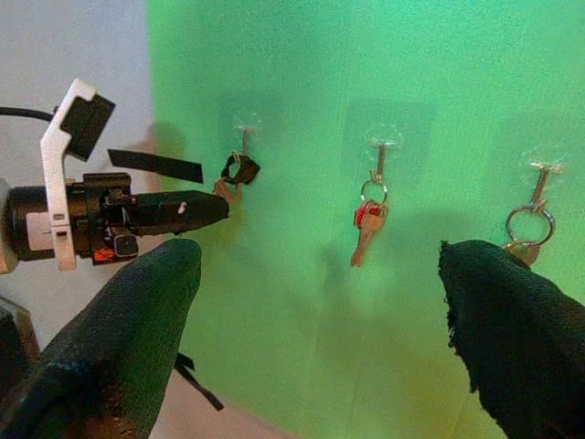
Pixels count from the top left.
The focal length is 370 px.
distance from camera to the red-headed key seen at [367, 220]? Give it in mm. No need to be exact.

~252 mm.

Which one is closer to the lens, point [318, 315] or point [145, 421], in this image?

Point [145, 421].

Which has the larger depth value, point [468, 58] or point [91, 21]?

Point [91, 21].

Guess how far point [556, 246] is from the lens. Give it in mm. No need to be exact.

~207 mm.

